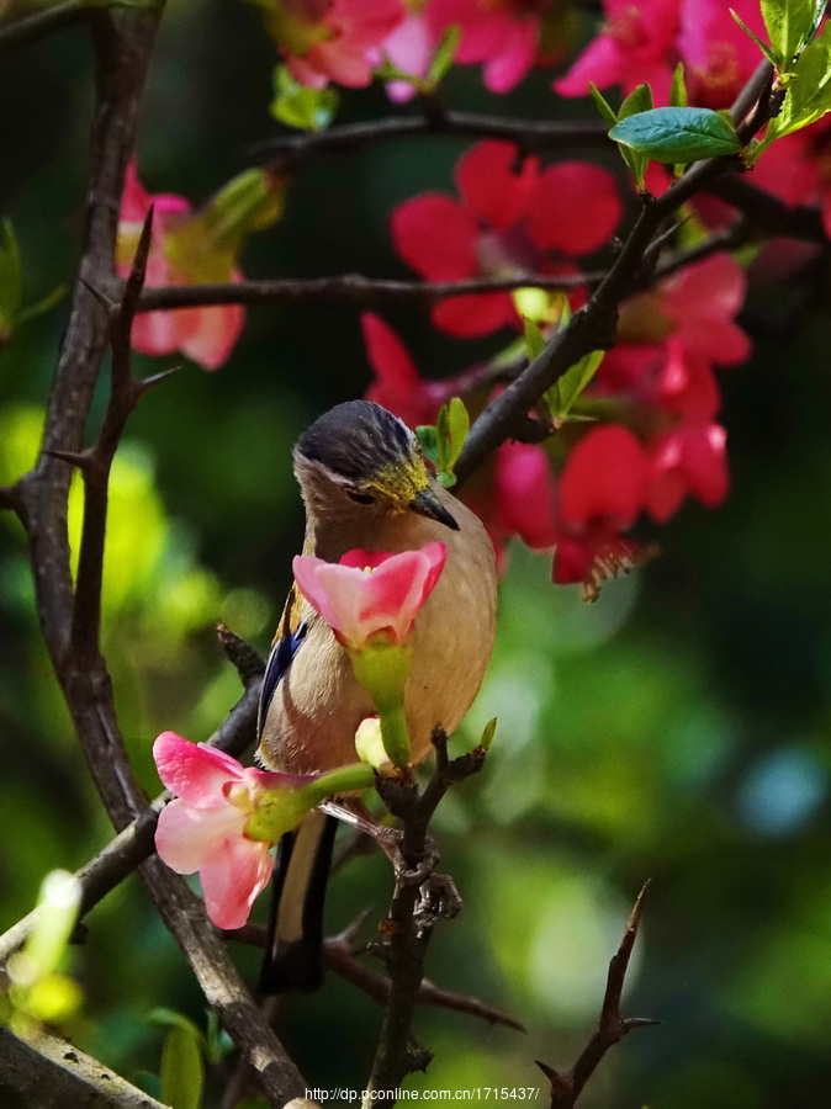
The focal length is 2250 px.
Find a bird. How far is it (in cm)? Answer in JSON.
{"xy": [317, 667], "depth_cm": 49.0}
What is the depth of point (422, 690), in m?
0.47
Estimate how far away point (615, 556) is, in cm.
55.9
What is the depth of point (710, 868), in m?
0.72
